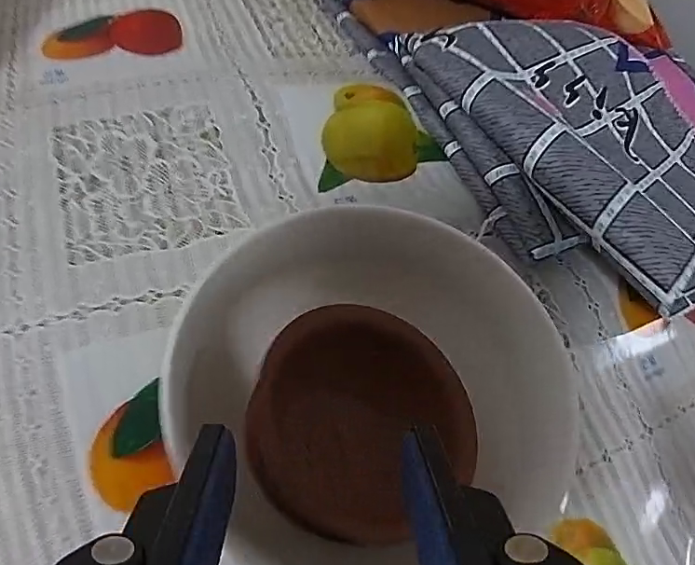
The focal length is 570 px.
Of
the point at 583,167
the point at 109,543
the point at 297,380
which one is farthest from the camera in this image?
the point at 583,167

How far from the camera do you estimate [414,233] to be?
0.18 meters

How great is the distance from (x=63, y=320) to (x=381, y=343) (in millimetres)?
120

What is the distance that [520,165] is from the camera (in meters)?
0.25

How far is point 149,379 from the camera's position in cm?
19.5

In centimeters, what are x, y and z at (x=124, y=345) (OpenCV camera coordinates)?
(-8.2, 2.3, 19.9)

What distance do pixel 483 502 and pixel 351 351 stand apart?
8.2 centimetres

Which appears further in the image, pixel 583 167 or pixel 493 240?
pixel 493 240

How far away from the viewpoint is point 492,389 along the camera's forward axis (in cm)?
18.5

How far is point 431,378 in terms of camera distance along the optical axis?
6.89 inches

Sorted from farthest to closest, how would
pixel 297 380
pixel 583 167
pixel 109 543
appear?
pixel 583 167, pixel 297 380, pixel 109 543

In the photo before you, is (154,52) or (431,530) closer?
(431,530)

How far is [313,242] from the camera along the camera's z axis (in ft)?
0.58

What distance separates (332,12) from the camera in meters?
0.34

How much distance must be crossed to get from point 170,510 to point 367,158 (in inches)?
8.59

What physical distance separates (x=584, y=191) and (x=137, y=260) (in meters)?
0.19

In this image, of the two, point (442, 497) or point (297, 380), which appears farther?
point (297, 380)

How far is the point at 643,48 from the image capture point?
353mm

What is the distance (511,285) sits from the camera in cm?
18.1

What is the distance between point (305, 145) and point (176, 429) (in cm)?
17.1

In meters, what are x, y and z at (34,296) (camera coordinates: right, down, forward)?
(-0.121, 0.005, 0.199)

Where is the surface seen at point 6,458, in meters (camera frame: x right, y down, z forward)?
(-0.117, 0.060, 0.166)

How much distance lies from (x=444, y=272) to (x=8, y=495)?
16.7 centimetres
